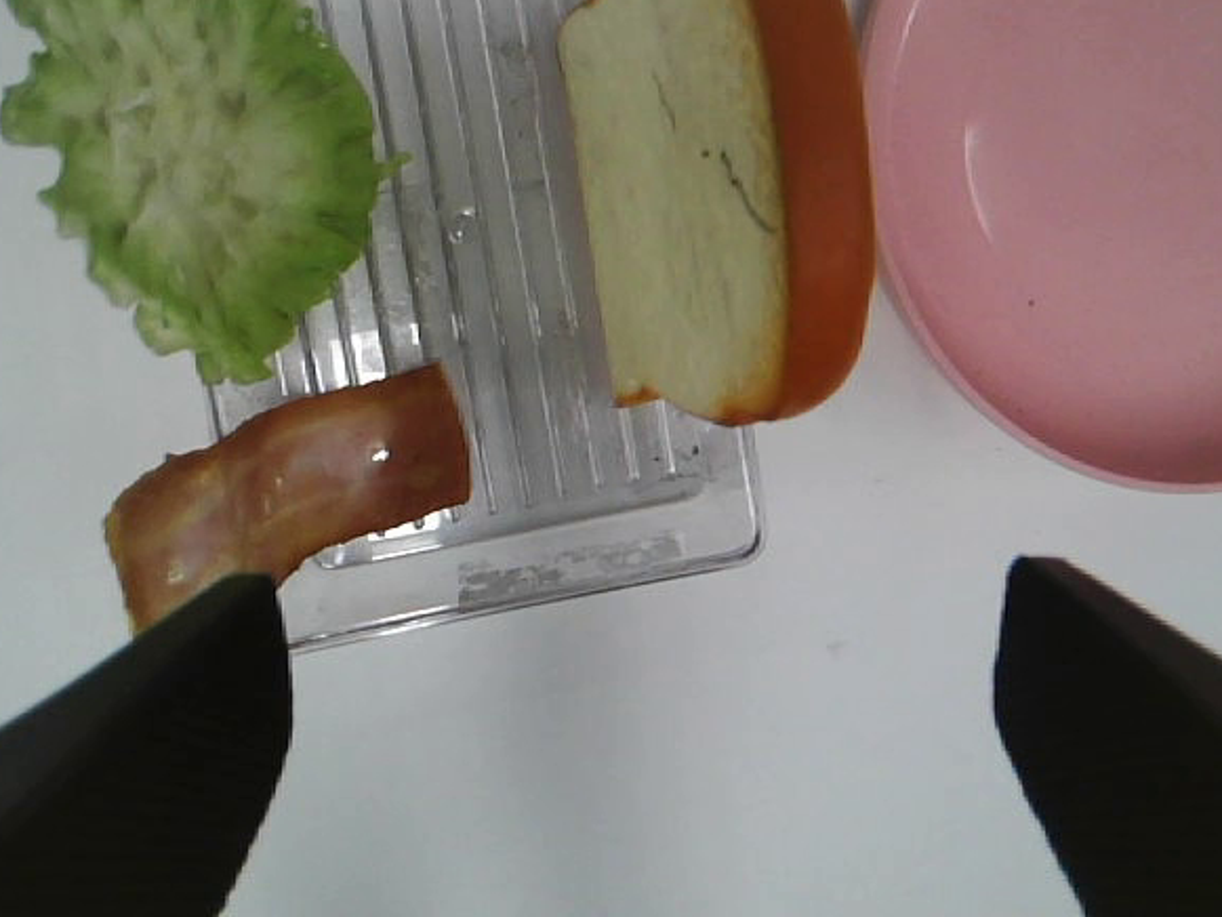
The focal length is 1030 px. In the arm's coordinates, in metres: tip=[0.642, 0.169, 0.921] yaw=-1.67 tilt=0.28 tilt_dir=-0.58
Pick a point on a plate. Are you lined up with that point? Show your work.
Plate: at (1092, 76)
Going straight down, the gripper lands at: (541, 394)
Offset right in the picture ≈ 0.168 m
Offset up in the picture ≈ 0.098 m
Picture right, in the arm's axes = (cos(yaw), sin(yaw)) = (cos(-1.67), sin(-1.67)) = (-0.099, -0.995)
Picture up, in the arm's axes = (-sin(yaw), cos(yaw)) = (0.995, -0.099)
Move = offset right * picture right + offset up * picture up = 0.168 * (-0.099, -0.995) + 0.098 * (0.995, -0.099) = (0.081, -0.177) m
New position = tip + move = (0.642, 0.169) + (0.081, -0.177) = (0.723, -0.008) m
Distance to move = sqrt(0.081^2 + (-0.177)^2) = 0.195 m
Lined up (within 0.02 m)? 0.195 >= 0.02, so no
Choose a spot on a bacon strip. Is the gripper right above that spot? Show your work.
Bacon strip: at (350, 463)
Going straight down, the gripper lands at: (541, 394)
Offset right in the picture ≈ -0.054 m
Offset up in the picture ≈ -0.018 m
Picture right, in the arm's axes = (cos(yaw), sin(yaw)) = (cos(-1.67), sin(-1.67)) = (-0.099, -0.995)
Picture up, in the arm's axes = (-sin(yaw), cos(yaw)) = (0.995, -0.099)
Move = offset right * picture right + offset up * picture up = -0.054 * (-0.099, -0.995) + (-0.018) * (0.995, -0.099) = (-0.013, 0.056) m
New position = tip + move = (0.642, 0.169) + (-0.013, 0.056) = (0.629, 0.225) m
Distance to move = sqrt((-0.013)^2 + 0.056^2) = 0.057 m
Lined up (within 0.02 m)? 0.057 >= 0.02, so no
